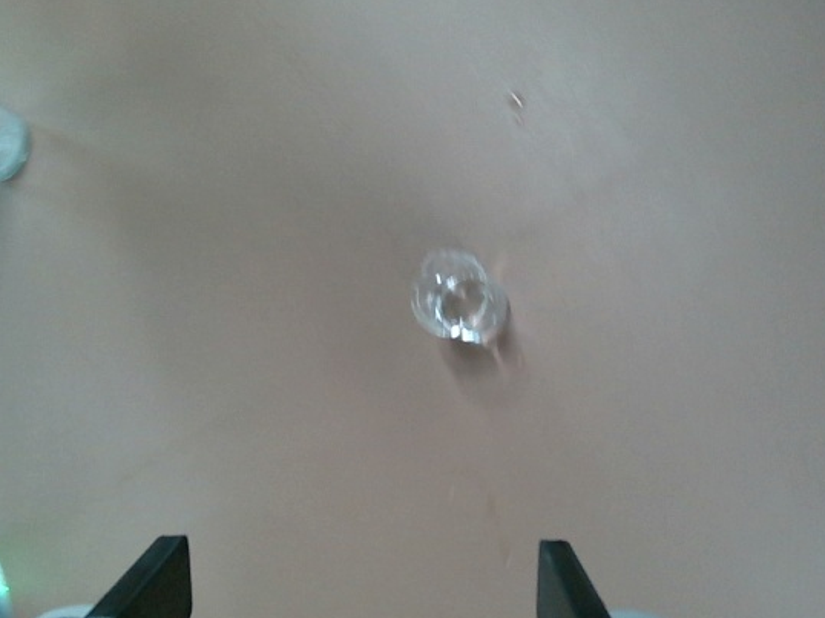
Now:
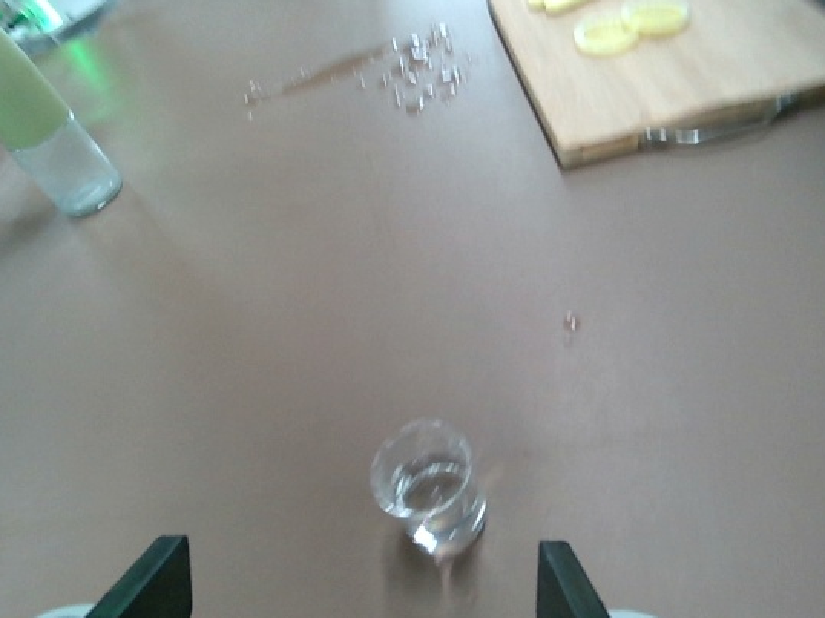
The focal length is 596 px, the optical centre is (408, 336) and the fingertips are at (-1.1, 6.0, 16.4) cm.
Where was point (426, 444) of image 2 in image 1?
[442, 268]
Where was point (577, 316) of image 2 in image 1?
[518, 92]
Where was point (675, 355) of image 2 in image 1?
[614, 95]
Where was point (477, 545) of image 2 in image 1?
[509, 322]
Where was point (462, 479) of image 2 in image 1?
[481, 281]
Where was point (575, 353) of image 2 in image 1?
[529, 128]
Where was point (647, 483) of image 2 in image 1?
[623, 222]
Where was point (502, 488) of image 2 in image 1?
[511, 270]
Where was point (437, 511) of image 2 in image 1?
[477, 319]
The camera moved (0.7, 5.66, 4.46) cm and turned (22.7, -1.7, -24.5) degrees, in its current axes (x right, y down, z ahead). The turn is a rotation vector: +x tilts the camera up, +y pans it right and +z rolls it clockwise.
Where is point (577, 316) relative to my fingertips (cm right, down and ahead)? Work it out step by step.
In image 1: (518, 92)
Lens distortion: small
Corrected for the turn = (518, 92) rotated by (-22.7, 1.7, 24.5) degrees = (567, 399)
Shift in y = 399 - 316 = 83 px
Pixels from centre = 399 - 336 = 63 px
Depth = (focal length * move down - pixels from centre * move ahead) / shift = (596 * 5.66 - 63 * 4.46) / 83 = (3373.36 - 280.98) / 83 = 3092.38 / 83 = 37.3 cm
Right of the camera = (x - centre x) * depth / focal length = (577 - 408) * 37.3 / 596 = 10.6 cm
Down from the camera = (y - centre y) * depth / focal length = (316 - 336) * 37.3 / 596 = -1.3 cm
Offset = (right, down, depth) - fingertips = (10.6, -1.3, 37.3) - (-1.1, 6.0, 16.4) = (11.7, -7.3, 20.9) cm
Between the fingers? no
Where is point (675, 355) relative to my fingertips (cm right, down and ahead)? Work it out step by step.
In image 1: (614, 95)
Lens distortion: small
Corrected for the turn = (614, 95) rotated by (-22.7, 1.7, 24.5) degrees = (654, 440)
Shift in y = 440 - 355 = 85 px
Pixels from centre = 440 - 336 = 104 px
Depth = (focal length * move down - pixels from centre * move ahead) / shift = (596 * 5.66 - 104 * 4.46) / 85 = (3373.36 - 463.84) / 85 = 2909.52 / 85 = 34.2 cm
Right of the camera = (x - centre x) * depth / focal length = (675 - 408) * 34.2 / 596 = 15.3 cm
Down from the camera = (y - centre y) * depth / focal length = (355 - 336) * 34.2 / 596 = 1.1 cm
Offset = (right, down, depth) - fingertips = (15.3, 1.1, 34.2) - (-1.1, 6.0, 16.4) = (16.4, -4.9, 17.8) cm
Between the fingers? no
